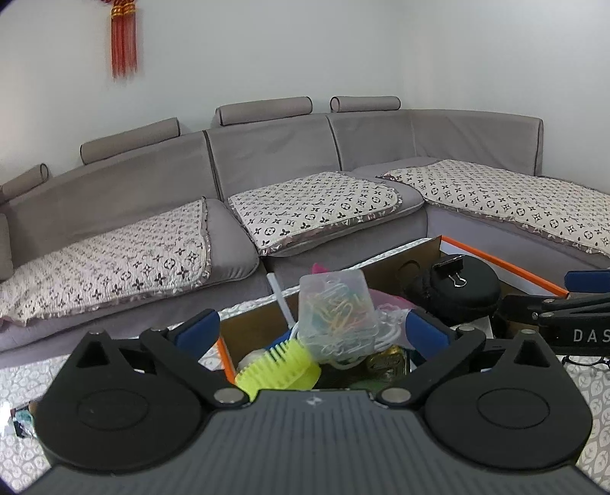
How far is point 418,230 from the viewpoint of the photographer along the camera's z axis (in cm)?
119.8

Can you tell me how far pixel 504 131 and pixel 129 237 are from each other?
199.4 cm

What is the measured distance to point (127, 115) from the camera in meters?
1.135

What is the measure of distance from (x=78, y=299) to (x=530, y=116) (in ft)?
7.266

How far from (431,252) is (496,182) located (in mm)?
1068

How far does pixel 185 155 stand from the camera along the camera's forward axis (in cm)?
129.2

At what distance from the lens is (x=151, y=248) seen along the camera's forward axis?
0.811 metres

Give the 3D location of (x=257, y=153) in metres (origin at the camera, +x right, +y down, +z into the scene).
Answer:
(-0.332, -0.508, 1.469)

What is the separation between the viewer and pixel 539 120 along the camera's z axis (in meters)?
1.132

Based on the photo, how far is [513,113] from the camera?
1297 mm

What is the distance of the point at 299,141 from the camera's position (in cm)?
157.1

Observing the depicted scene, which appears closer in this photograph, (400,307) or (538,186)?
(400,307)

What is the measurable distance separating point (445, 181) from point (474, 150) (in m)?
0.654

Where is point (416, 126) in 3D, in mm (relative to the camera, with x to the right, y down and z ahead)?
(707, -877, 1880)

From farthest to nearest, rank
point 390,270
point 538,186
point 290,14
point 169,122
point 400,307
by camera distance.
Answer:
point 290,14
point 169,122
point 538,186
point 390,270
point 400,307

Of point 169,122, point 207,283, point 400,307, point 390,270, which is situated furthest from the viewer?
point 169,122

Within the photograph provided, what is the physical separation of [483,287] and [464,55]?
1949 millimetres

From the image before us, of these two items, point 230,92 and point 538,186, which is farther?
point 230,92

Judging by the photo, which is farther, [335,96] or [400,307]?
[335,96]

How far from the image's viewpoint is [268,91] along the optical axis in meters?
1.483

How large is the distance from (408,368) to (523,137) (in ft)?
5.442

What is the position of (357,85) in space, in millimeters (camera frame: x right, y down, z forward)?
(266, -1116, 1737)

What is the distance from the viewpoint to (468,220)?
101.8cm
